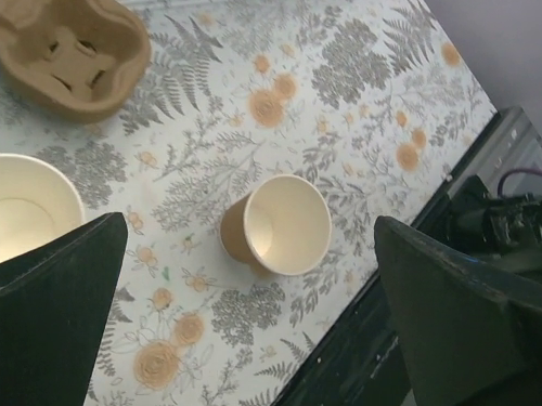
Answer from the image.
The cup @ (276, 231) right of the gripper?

yes

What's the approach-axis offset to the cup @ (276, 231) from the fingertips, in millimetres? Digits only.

162

